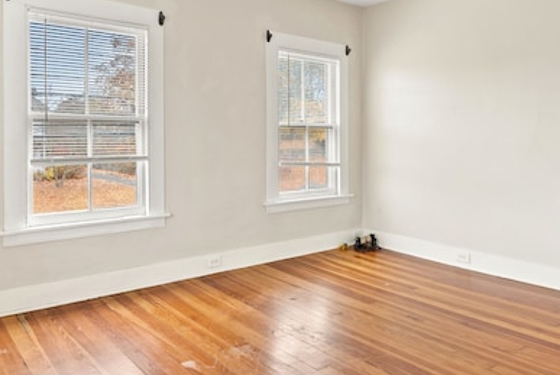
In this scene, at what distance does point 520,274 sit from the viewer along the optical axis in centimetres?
447

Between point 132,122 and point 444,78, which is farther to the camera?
point 444,78

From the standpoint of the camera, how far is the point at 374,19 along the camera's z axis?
17.6ft

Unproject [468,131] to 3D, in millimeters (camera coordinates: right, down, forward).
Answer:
(1795, -564, 4729)

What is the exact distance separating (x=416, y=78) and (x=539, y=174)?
1.49 m

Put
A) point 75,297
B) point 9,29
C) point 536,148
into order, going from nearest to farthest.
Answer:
point 9,29 < point 75,297 < point 536,148

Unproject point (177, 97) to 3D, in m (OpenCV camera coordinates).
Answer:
(-0.88, -0.76, 3.84)

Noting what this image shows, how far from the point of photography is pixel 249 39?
4.35 meters

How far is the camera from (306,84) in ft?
16.4

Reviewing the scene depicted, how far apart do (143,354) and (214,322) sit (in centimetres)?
61

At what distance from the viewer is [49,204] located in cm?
322

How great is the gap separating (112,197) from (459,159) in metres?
3.33

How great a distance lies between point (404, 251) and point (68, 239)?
11.5 ft

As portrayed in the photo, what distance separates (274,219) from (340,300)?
126cm

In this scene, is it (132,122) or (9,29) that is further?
(132,122)

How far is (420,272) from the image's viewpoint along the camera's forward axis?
458cm

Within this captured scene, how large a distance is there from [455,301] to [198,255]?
6.80 ft

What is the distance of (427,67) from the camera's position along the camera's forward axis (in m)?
4.96

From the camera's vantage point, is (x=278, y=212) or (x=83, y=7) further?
(x=278, y=212)

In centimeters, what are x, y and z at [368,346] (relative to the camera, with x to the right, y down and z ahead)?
(51, 93, 295)

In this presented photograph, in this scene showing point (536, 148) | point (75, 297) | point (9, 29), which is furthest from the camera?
point (536, 148)

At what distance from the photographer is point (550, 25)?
4121mm

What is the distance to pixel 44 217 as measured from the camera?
3202 millimetres
